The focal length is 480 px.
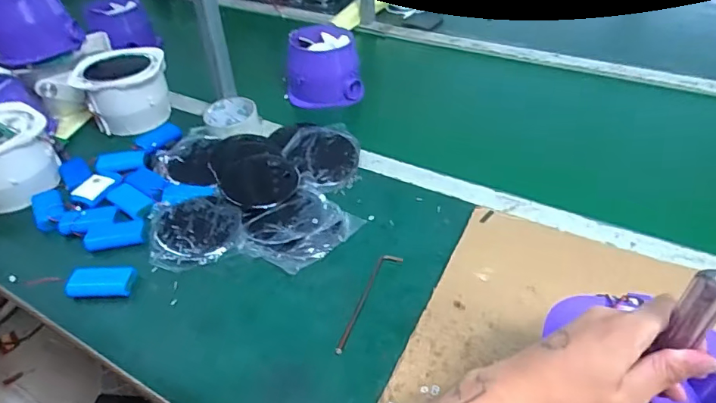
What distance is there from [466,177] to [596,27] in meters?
0.41

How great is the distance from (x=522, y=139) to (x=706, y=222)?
371 millimetres

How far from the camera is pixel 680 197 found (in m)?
0.86

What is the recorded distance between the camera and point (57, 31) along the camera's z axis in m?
0.94

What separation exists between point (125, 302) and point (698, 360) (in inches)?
21.72

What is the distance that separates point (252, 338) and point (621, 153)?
30.80 inches

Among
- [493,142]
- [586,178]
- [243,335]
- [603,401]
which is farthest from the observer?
[493,142]

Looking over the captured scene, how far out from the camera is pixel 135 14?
3.886ft

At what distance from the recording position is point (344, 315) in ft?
1.70

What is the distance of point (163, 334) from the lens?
522mm

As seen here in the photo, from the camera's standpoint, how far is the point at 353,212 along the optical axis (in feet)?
2.11

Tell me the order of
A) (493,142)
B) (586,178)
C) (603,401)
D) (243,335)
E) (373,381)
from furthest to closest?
(493,142)
(586,178)
(243,335)
(373,381)
(603,401)

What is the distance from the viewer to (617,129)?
0.93 m

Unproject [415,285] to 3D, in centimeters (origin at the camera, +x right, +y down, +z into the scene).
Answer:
(6.4, 9.4, 54.0)

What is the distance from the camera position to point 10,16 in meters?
0.85

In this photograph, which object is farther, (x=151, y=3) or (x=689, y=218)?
(x=151, y=3)

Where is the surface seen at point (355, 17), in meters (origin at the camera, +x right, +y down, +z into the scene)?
(-0.006, -0.432, 1.142)

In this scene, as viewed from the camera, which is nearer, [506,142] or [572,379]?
[572,379]

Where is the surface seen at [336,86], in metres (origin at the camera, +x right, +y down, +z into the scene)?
(-0.040, -0.211, 0.891)

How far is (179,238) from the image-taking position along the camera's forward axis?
61.2 centimetres

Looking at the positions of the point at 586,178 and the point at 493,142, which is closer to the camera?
the point at 586,178

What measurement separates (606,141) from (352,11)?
627mm

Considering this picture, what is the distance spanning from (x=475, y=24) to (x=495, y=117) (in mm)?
224
